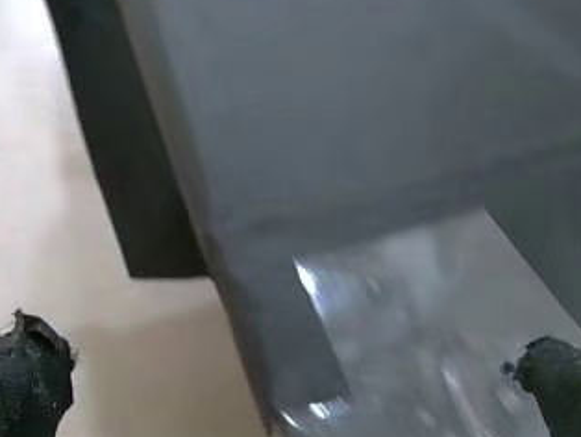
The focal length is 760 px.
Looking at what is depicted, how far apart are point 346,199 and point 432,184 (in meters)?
0.025

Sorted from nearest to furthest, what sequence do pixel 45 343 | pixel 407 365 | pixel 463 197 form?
pixel 45 343 → pixel 407 365 → pixel 463 197

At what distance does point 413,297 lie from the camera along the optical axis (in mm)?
187

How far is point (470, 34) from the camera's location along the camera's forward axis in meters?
0.295

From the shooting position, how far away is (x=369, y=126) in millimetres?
250

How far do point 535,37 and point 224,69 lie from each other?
0.117 m

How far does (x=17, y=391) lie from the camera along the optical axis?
8.1 cm

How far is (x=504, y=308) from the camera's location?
18.1cm

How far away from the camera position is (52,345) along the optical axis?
0.093 metres

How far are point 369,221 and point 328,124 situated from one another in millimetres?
52

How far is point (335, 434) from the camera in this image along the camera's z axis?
0.157 meters

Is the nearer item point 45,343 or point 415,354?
point 45,343

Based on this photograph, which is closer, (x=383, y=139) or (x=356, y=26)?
(x=383, y=139)

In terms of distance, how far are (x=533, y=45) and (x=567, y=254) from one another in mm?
117

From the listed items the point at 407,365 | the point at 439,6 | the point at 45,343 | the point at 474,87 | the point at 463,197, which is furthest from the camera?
the point at 439,6

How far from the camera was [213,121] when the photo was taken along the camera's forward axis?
10.31 inches

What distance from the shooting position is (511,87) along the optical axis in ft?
0.857

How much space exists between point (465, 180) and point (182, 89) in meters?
0.116

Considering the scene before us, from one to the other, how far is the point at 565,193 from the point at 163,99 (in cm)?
15.1

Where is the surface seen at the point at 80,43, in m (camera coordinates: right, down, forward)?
(-0.213, -0.176, 0.759)

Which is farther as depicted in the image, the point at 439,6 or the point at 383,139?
the point at 439,6

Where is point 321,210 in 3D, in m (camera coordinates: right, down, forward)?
(0.008, -0.002, 0.219)

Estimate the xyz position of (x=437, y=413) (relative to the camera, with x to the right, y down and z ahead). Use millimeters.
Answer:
(31, 41, 158)
